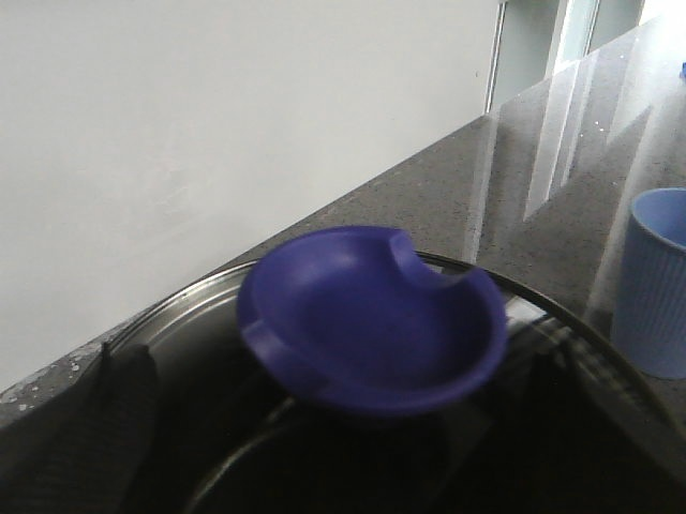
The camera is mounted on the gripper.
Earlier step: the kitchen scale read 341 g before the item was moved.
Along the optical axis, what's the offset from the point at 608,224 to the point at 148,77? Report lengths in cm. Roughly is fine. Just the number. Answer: -19
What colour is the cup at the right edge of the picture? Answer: Light blue
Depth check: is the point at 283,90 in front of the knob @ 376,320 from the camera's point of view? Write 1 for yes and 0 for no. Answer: 0
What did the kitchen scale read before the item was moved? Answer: 341 g
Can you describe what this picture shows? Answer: A dark, round, shiny object with a purple-blue piece on top sits on a speckled grey counter, with a light blue cup to the right and a pale wall behind.
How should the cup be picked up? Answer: Grip it gently by its sides and keep it upright in case there is something inside.
